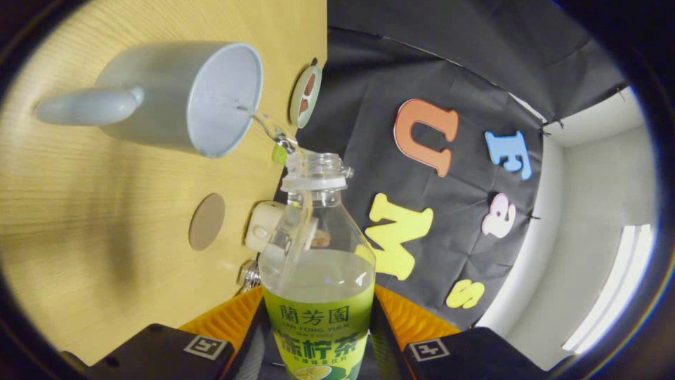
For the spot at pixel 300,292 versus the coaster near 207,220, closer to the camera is the spot at pixel 300,292.
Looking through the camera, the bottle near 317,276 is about 3.9 in away.
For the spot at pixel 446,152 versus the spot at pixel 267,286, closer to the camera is the spot at pixel 267,286.
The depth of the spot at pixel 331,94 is 30.2 in.
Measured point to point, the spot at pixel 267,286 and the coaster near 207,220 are 12.6 in apart.
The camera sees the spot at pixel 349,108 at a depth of 30.8 in.
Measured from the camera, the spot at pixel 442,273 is 35.8 in away.
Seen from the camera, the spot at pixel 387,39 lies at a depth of 29.4 in.
